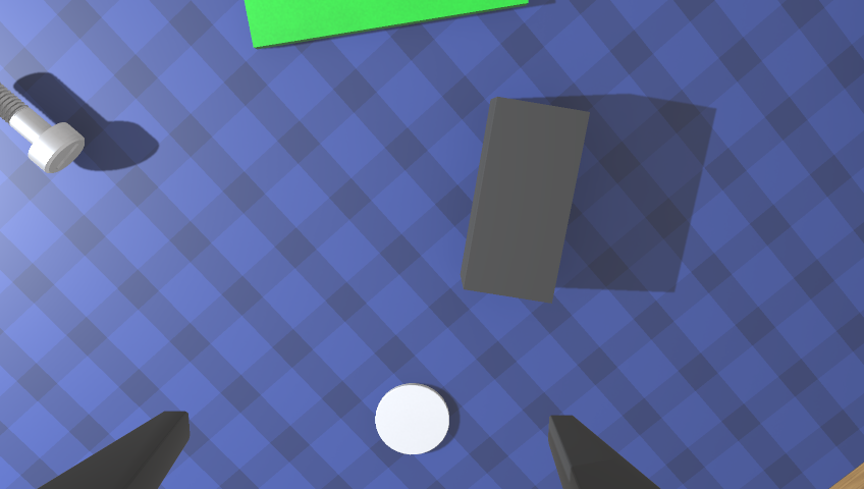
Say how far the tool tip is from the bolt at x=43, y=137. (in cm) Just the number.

14.3

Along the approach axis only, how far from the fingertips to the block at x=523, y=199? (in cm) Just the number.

8.3

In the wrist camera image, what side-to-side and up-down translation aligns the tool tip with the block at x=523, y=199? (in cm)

3.8 right and 2.8 up

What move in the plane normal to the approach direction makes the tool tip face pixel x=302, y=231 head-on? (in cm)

3.0 left and 1.4 up

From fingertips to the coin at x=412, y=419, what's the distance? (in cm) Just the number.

10.9

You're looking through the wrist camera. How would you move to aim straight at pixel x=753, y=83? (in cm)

11.2 right and 6.0 up

